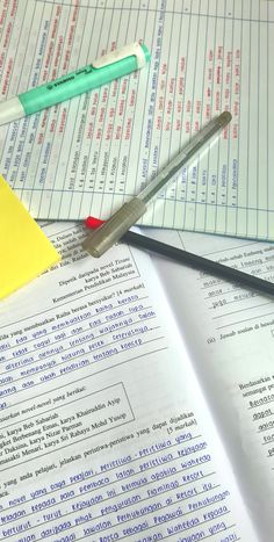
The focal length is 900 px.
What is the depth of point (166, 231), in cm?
64.9
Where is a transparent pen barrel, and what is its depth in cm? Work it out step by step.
Location: (185, 157)
Opposite edges: (139, 199), (229, 113)
Span in pixels = sqrt((229 - 139)^2 + (199 - 113)^2) = 124 px
Actual span ≈ 9.1 cm
Depth = focal length * actual span / span in pixels = 900 * 9.1 / 124 = 66.0 cm
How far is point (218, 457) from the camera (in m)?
0.59
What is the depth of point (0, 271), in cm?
62.1
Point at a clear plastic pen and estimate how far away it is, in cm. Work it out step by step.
Location: (150, 192)
Opposite edges: (89, 253), (229, 113)
Span in pixels = sqrt((229 - 89)^2 + (253 - 113)^2) = 198 px
Actual span ≈ 14.0 cm
Depth = focal length * actual span / span in pixels = 900 * 14.0 / 198 = 63.6 cm
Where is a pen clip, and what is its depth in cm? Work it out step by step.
Location: (121, 56)
Opposite edges: (92, 63), (143, 51)
Span in pixels = sqrt((143 - 92)^2 + (63 - 51)^2) = 52 px
Actual span ≈ 4.0 cm
Depth = focal length * actual span / span in pixels = 900 * 4.0 / 52 = 69.2 cm
